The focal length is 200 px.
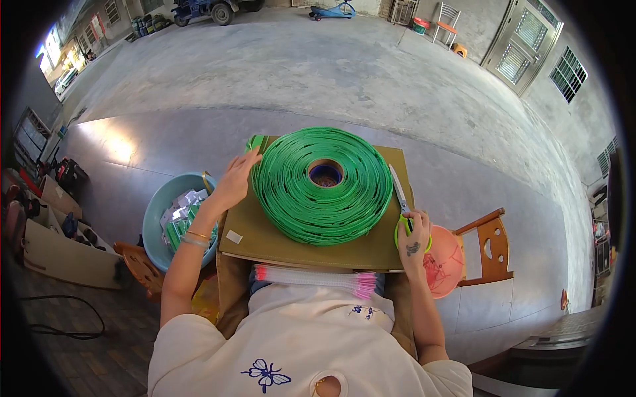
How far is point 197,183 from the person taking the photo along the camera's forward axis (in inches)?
26.39

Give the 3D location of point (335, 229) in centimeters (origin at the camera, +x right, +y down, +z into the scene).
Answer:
(4.3, 5.7, 38.8)

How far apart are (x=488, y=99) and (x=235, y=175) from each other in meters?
2.972

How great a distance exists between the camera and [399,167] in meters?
0.522

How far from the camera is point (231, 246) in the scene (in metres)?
0.418

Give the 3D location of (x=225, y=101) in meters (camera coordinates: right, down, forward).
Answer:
(-0.669, -0.754, 1.325)

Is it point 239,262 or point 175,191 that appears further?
point 175,191

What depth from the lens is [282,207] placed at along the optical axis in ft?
1.336

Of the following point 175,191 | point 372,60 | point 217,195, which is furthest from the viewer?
point 372,60

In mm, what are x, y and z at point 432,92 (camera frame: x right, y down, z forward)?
(1145, -1029, 1494)

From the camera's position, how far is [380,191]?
1.407 feet

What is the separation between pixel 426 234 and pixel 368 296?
0.574 ft

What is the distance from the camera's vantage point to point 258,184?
429 mm

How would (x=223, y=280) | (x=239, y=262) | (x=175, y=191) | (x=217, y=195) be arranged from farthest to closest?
(x=175, y=191) → (x=239, y=262) → (x=223, y=280) → (x=217, y=195)

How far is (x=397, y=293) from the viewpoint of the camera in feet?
1.410

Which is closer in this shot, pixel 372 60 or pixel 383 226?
pixel 383 226

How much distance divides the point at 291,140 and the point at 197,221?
0.295m

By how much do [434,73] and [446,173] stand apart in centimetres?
143.8

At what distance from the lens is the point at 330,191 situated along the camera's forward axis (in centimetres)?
42.8

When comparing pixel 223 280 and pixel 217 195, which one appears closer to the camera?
pixel 217 195

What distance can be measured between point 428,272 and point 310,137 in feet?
1.996

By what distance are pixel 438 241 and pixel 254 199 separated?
2.094ft

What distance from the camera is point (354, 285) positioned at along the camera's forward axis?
0.381 meters
